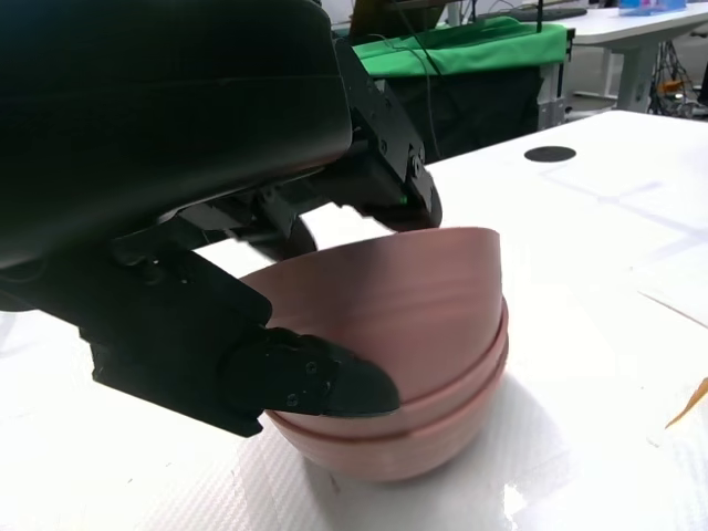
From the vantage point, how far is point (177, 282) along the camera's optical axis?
0.286 ft

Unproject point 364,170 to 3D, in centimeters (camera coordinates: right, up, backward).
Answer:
(0.1, 2.5, -11.6)

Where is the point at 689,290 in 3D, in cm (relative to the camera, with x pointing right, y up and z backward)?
(22.0, -1.7, -28.9)

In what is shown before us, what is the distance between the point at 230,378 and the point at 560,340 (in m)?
0.233

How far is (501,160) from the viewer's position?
55.8cm

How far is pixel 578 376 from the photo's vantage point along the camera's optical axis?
243mm

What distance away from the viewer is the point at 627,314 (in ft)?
0.915

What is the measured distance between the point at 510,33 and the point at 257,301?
1068 millimetres

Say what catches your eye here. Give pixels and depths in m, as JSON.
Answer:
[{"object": "top bowl", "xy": [409, 288], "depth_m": 0.134}]

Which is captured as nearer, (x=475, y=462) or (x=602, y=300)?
(x=475, y=462)

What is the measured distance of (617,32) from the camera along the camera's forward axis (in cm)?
101.0

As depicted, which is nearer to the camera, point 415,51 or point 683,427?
point 683,427

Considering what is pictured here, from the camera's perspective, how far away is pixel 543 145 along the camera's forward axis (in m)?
0.587

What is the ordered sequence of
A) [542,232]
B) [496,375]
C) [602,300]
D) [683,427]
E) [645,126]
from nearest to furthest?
[496,375], [683,427], [602,300], [542,232], [645,126]

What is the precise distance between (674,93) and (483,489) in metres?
2.870

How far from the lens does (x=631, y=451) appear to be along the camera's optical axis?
201 millimetres

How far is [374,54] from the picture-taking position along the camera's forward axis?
36.22 inches

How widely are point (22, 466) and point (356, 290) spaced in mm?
253
